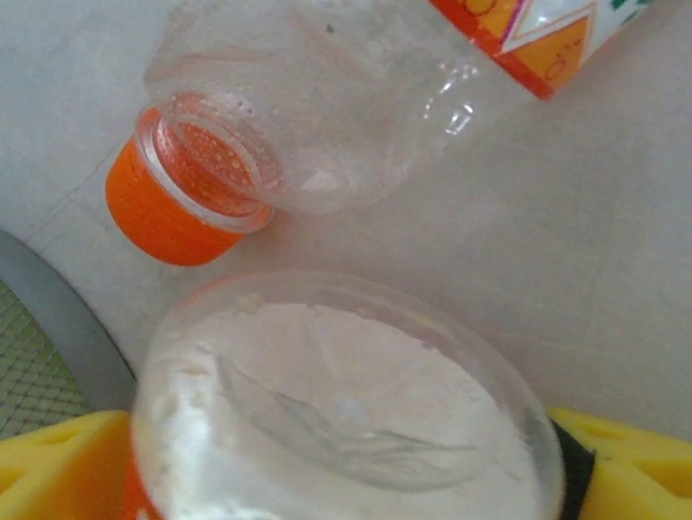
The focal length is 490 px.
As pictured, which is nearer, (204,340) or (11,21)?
(204,340)

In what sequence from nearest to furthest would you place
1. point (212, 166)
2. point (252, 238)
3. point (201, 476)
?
point (201, 476), point (212, 166), point (252, 238)

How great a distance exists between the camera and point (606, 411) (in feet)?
0.321

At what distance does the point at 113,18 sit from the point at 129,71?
0.050ft

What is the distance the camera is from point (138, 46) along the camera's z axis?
124mm

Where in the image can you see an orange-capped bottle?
(301, 86)

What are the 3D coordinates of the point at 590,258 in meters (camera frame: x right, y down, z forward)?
(0.046, 0.000, 0.095)

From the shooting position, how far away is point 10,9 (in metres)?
0.139

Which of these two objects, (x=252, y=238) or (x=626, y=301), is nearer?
(x=626, y=301)

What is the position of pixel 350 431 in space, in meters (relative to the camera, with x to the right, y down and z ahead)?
(0.001, 0.024, 0.069)

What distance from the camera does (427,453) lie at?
0.222ft

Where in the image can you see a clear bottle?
[350,411]

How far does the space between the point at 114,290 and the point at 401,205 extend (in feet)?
0.293

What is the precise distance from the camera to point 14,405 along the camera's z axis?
4.30 inches

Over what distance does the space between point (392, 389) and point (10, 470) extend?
0.182ft

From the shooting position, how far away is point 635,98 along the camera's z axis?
8.8 cm

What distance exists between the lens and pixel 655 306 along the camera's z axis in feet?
0.302

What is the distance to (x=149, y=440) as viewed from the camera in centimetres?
6.6

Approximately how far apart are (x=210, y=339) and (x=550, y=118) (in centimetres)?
7.3
